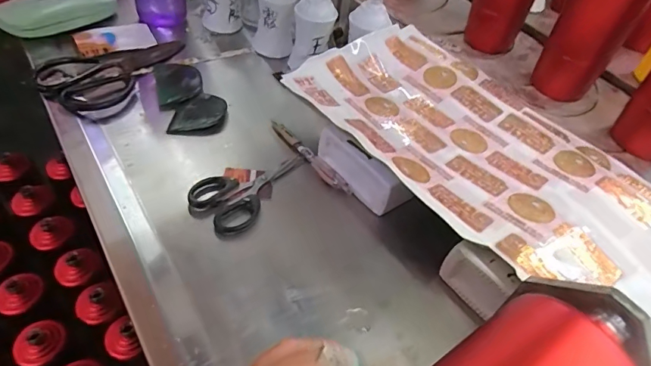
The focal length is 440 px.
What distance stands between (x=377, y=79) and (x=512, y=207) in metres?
0.231

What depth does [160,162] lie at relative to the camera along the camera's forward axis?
0.464m

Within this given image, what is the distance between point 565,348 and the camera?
9.10 inches

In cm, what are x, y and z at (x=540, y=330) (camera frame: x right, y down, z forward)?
(11.8, 8.1, 24.3)

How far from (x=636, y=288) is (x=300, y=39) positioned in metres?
0.467

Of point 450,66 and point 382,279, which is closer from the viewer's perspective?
point 382,279

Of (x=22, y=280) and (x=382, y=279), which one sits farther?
(x=22, y=280)

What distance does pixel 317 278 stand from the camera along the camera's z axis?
39.8cm

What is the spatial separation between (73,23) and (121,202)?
1.063ft

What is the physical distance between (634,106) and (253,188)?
0.464m

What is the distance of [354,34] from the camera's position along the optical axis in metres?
0.571

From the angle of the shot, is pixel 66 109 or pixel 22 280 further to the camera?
pixel 22 280

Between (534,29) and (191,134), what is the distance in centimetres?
59.3

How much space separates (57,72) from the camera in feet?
1.722

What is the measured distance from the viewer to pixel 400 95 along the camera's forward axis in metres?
0.528

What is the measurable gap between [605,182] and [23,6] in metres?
0.698

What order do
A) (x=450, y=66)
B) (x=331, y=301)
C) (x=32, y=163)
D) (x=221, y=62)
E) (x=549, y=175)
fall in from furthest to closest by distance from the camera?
1. (x=32, y=163)
2. (x=221, y=62)
3. (x=450, y=66)
4. (x=549, y=175)
5. (x=331, y=301)

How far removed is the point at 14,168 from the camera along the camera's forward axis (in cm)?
94.6

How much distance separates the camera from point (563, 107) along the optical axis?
0.596 m

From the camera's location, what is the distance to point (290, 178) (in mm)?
477

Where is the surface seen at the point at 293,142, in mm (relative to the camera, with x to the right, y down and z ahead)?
(-37, -46, 506)

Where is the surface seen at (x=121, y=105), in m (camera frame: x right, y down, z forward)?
(-0.234, -0.089, 0.508)

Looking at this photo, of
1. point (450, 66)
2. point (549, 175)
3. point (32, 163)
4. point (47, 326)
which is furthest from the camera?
point (32, 163)
